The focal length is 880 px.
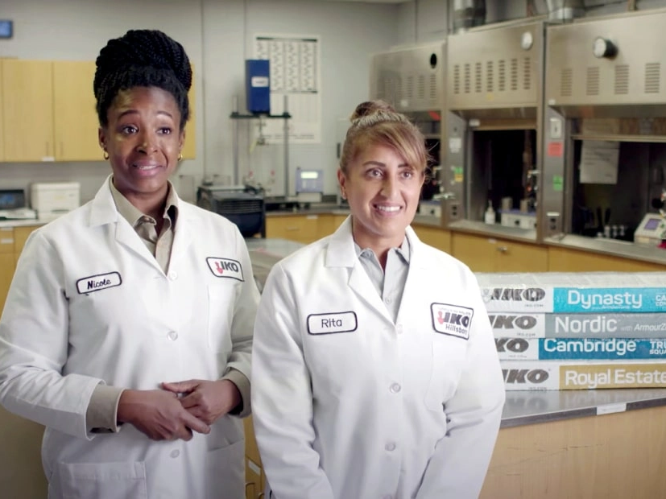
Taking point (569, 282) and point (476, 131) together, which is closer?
point (569, 282)

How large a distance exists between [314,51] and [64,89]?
2455 millimetres

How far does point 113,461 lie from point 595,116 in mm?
4422

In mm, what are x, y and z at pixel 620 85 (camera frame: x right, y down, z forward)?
(1673, -954, 5070)

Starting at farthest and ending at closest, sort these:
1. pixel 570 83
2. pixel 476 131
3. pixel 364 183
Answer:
pixel 476 131 → pixel 570 83 → pixel 364 183

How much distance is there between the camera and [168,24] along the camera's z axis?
793cm

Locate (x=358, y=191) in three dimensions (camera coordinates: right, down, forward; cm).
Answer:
(5, -12, 178)

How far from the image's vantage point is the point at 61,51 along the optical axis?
7.57 metres

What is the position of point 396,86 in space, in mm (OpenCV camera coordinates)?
(531, -1361, 7347)

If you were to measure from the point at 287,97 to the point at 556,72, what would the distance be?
3.41 m

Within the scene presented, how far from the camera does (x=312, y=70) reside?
848 cm

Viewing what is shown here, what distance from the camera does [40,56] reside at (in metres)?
7.51

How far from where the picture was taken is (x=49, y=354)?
1679 millimetres

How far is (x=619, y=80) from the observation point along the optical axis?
507 centimetres

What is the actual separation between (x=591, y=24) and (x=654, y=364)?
3479mm

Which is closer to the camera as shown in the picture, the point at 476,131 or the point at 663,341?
the point at 663,341

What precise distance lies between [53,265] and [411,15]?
7309 millimetres

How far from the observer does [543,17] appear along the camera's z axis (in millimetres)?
6363

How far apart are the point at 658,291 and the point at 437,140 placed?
492 cm

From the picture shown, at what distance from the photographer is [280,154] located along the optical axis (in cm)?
847

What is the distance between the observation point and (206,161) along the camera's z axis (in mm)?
8190

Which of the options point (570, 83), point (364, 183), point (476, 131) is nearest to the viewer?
point (364, 183)
